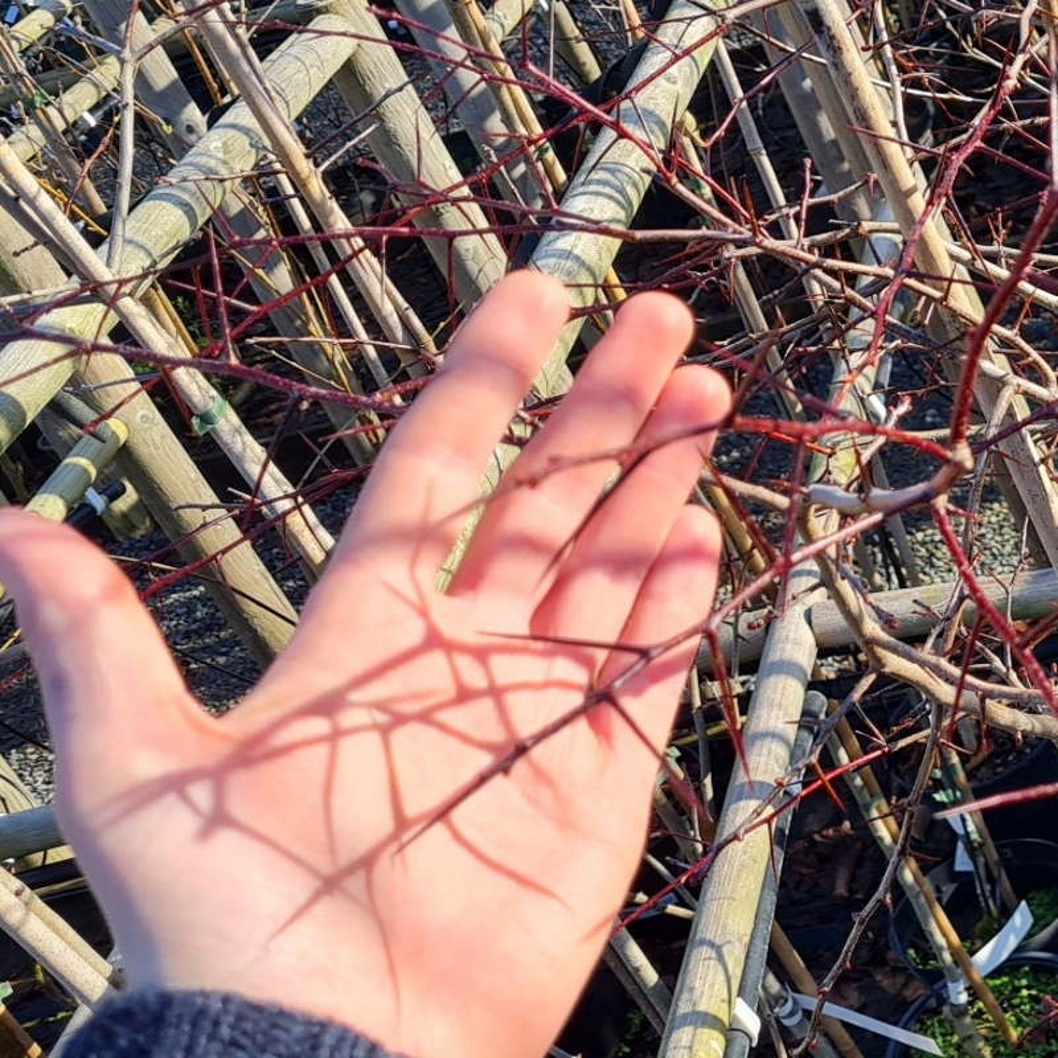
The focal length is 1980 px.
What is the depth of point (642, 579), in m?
1.575
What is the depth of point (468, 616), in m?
1.549
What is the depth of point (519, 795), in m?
1.548
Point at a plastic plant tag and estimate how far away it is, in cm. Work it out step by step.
Position in the image: (1004, 940)
Opposite edges: (979, 970), (1029, 910)
Apparent size = sqrt((1029 - 979)**2 + (970 - 910)**2) = 78 px
Actual size ~ 9.0 cm
Depth = focal length * actual size / apparent size = 1980 * 9.0 / 78 = 228.5 cm
